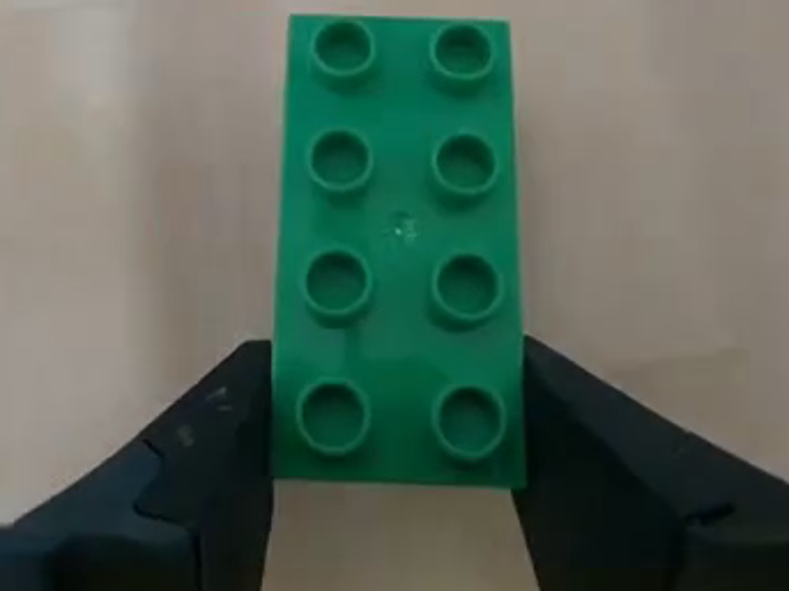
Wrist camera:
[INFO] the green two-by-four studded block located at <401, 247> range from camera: 0.09 m
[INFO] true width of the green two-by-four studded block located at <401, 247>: 0.03 m
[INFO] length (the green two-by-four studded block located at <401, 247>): 0.06 m
